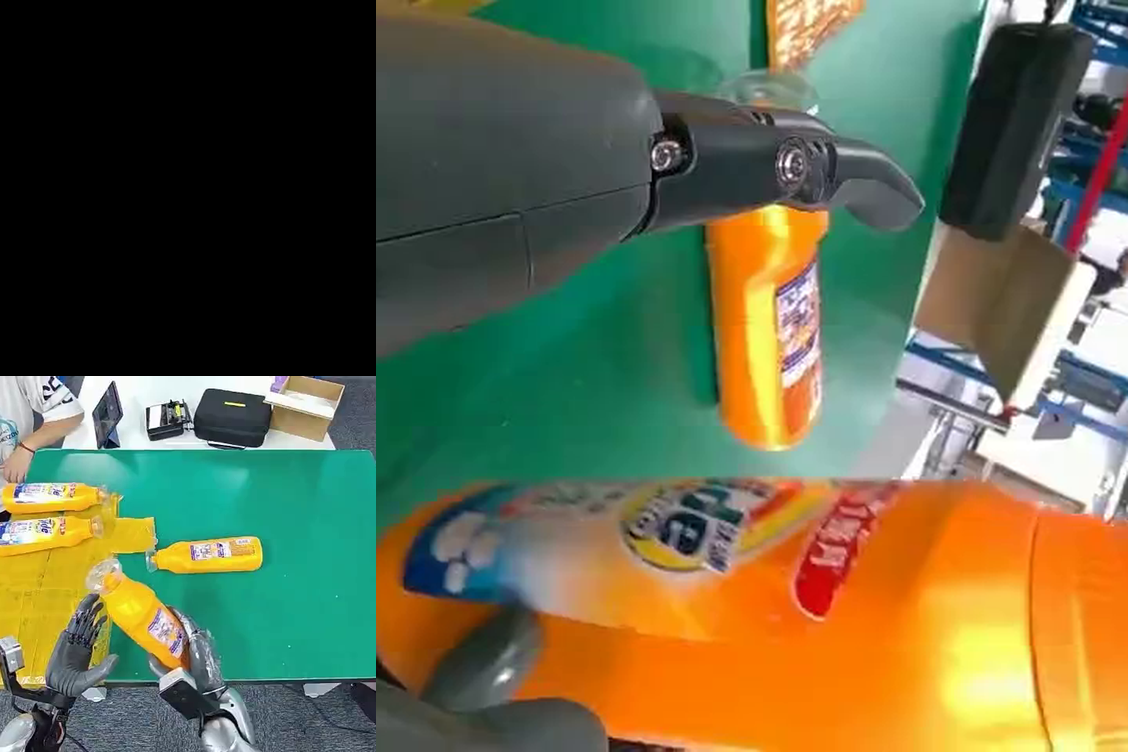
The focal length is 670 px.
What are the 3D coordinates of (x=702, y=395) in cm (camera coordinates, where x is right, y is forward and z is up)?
(-4.2, 56.5, -1.7)

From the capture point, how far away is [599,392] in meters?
0.42

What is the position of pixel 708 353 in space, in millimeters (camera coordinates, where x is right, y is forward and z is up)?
(-35, 539, 18)

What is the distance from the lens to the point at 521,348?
0.34m

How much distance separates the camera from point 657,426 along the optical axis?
51.3cm

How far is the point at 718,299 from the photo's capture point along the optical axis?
0.47 meters

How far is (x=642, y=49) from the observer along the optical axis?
1.047ft

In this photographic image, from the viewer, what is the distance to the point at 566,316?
1.193 feet

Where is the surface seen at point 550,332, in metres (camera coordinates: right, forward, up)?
(-0.108, 0.357, 0.023)

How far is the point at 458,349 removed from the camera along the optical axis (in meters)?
0.31

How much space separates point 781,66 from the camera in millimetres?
434

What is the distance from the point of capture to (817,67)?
0.48 meters
